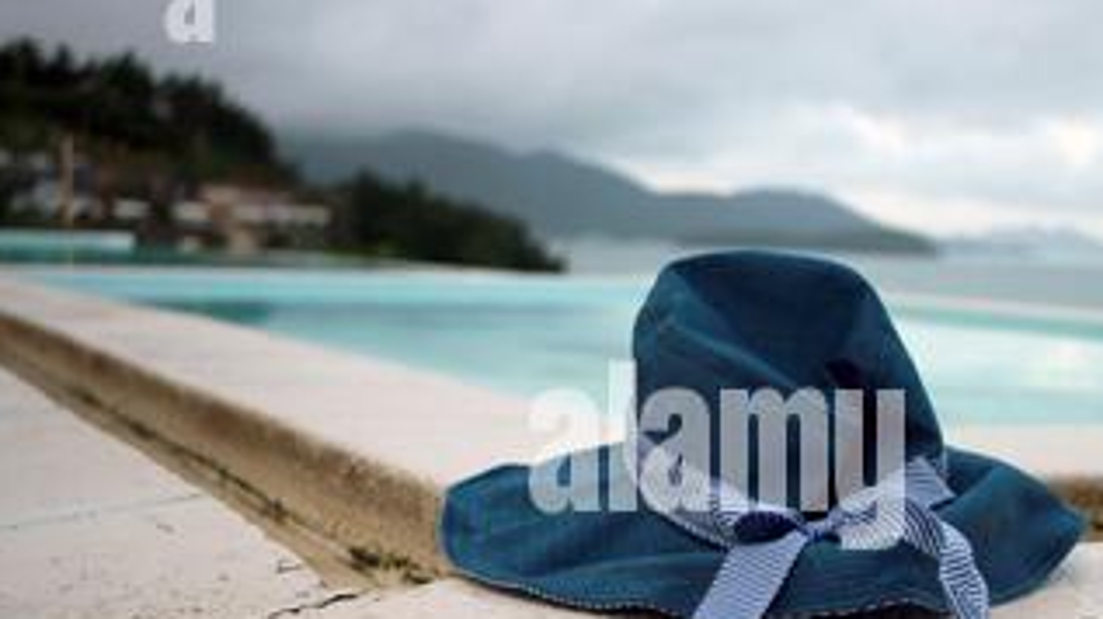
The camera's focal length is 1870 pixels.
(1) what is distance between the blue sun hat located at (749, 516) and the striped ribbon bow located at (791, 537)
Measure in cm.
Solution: 2.5 cm
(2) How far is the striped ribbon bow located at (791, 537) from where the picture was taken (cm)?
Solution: 102.1 cm
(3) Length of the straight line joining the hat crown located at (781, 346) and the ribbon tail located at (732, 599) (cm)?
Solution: 17.5 cm
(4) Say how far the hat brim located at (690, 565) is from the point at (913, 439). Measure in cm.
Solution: 15.6 cm
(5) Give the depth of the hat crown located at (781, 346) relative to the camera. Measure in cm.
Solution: 108.4 cm
